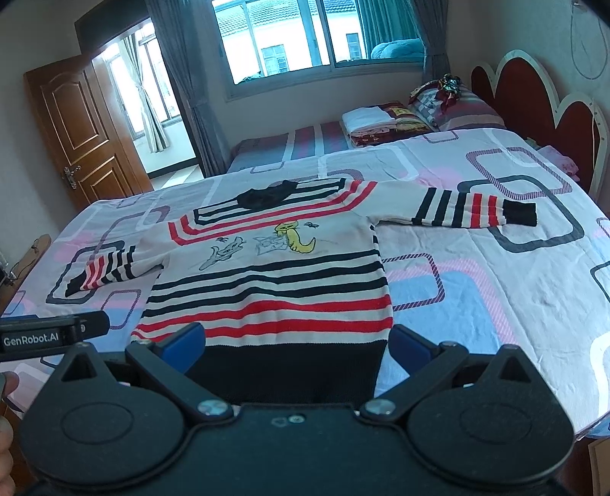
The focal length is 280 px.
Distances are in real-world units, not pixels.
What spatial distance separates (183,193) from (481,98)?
2.222m

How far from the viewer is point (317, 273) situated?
469 mm

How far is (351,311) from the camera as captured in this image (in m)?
0.399

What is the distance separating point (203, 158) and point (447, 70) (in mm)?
2135

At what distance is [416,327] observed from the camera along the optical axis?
360mm

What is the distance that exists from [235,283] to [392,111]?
1.687m

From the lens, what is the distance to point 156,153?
3421 millimetres

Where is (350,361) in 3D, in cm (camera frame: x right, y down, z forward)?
(6.1, 12.7, 34.4)

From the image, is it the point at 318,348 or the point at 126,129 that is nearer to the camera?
the point at 318,348

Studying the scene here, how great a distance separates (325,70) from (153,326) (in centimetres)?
216.4

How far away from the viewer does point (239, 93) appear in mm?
1915

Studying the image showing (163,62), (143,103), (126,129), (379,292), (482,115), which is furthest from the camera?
(143,103)

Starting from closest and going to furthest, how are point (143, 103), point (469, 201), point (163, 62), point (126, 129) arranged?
point (469, 201), point (163, 62), point (126, 129), point (143, 103)

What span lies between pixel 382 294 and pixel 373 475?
382 millimetres

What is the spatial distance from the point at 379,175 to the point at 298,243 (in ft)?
1.048

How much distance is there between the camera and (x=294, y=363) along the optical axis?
0.359 m

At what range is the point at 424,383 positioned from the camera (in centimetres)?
6.6

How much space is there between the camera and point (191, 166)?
353.9 cm

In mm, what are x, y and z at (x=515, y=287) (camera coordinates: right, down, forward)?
(336, 40, 355)

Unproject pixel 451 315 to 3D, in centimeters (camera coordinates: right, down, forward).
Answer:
(21.1, 7.5, 35.9)

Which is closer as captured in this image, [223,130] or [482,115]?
[482,115]

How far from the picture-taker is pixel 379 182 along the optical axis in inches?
25.73

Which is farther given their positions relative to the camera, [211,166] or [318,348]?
[211,166]
